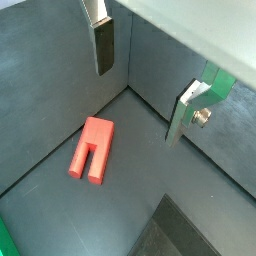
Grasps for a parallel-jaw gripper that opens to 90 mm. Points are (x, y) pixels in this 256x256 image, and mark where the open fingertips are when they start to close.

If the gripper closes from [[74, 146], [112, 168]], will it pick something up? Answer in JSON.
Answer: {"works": true}

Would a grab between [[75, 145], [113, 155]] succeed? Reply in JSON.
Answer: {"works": true}

